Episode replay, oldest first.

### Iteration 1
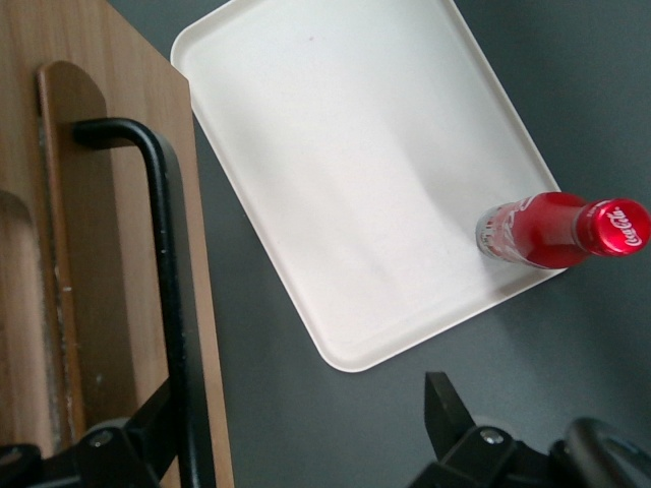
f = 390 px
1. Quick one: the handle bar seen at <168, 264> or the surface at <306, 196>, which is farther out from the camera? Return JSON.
{"answer": "surface at <306, 196>"}

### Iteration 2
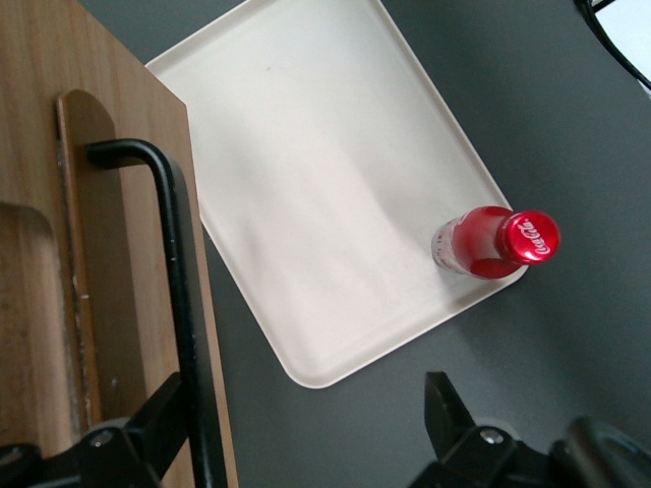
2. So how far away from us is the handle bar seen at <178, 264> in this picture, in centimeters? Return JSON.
{"answer_cm": 13.1}
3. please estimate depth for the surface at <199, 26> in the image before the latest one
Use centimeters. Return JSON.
{"answer_cm": 39.8}
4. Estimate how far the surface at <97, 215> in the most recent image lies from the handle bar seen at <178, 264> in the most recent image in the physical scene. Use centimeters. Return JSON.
{"answer_cm": 4.1}
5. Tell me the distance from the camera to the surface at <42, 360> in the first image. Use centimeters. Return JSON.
{"answer_cm": 11.9}
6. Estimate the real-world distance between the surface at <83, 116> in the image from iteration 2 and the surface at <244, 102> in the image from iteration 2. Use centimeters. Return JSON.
{"answer_cm": 28.4}
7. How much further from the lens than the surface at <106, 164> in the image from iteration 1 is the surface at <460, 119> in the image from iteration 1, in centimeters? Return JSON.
{"answer_cm": 22.1}
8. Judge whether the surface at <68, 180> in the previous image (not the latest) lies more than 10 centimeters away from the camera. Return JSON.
{"answer": true}
